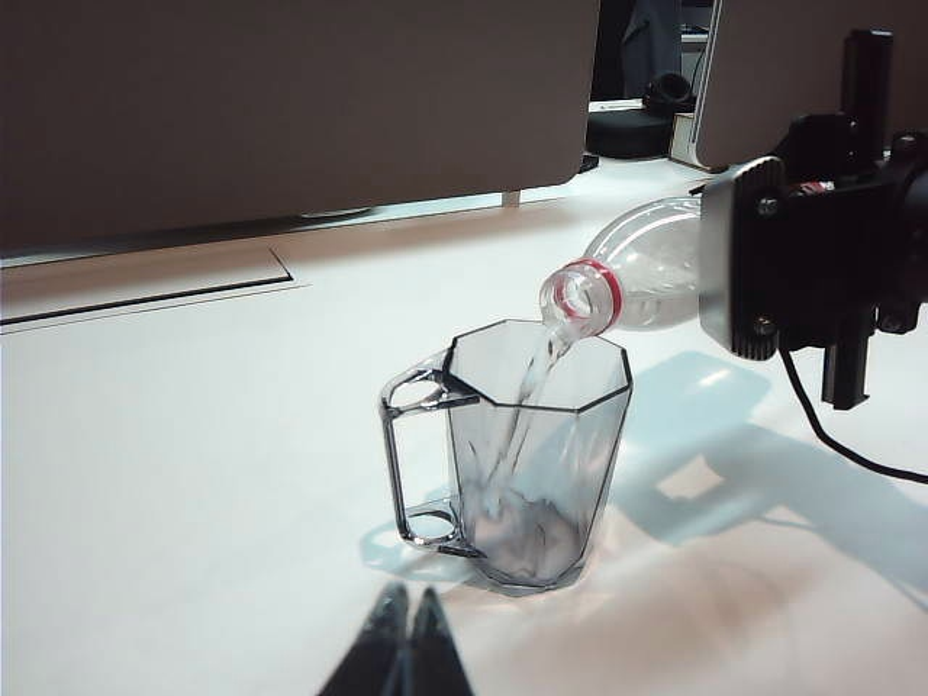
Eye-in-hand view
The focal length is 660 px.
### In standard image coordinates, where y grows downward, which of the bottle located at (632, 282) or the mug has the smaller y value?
the bottle

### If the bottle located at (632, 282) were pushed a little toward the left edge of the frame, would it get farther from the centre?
no

